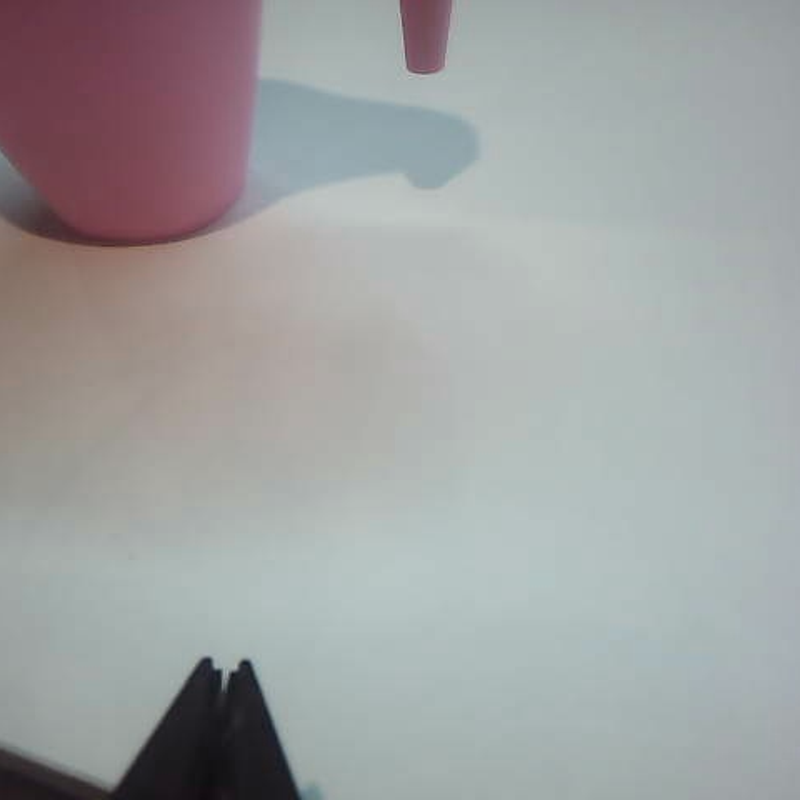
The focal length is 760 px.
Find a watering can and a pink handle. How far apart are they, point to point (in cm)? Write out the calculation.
Watering can: pixel (167, 120), depth ~ 24.9 cm
Pink handle: pixel (427, 49), depth ~ 25.0 cm
Offset across the image ~ 8.9 cm
Depth offset = 25.0 - 24.9 = 0.1 cm
Total distance = sqrt(offset across the image**2 + depth offset**2) = sqrt(8.9**2 + 0.1**2) = 8.9 cm
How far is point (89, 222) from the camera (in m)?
0.293
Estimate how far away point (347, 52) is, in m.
0.393
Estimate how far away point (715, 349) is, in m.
0.223
